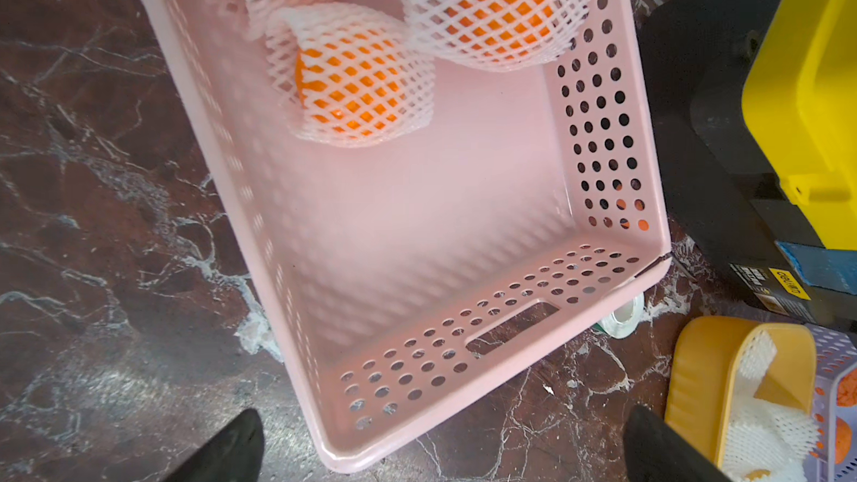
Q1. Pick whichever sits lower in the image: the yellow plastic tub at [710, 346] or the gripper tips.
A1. The gripper tips.

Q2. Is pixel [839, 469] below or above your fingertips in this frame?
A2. Below.

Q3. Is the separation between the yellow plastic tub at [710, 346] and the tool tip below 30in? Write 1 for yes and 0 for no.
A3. 1

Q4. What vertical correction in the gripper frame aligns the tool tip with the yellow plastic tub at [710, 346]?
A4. Down 7.3in.

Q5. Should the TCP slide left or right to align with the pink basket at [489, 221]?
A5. Right.

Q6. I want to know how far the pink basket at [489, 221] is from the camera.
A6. 11.5in.

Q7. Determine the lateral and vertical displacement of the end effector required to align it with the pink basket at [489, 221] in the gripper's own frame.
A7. Right 1.5in; down 1.9in.

